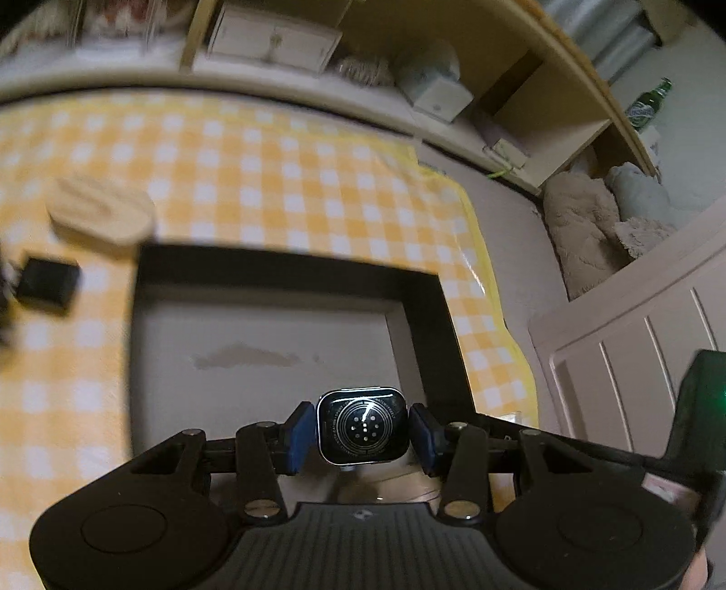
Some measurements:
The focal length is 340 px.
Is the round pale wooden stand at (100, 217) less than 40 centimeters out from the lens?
Yep.

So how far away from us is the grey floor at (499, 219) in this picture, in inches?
20.2 inches.

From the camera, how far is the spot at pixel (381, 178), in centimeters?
33.4 centimeters.

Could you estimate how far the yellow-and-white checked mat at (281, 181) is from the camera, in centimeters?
27.8 centimeters.

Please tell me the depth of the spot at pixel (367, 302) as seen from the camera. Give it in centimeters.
25.9 centimeters.

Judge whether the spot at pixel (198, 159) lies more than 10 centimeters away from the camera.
Yep.

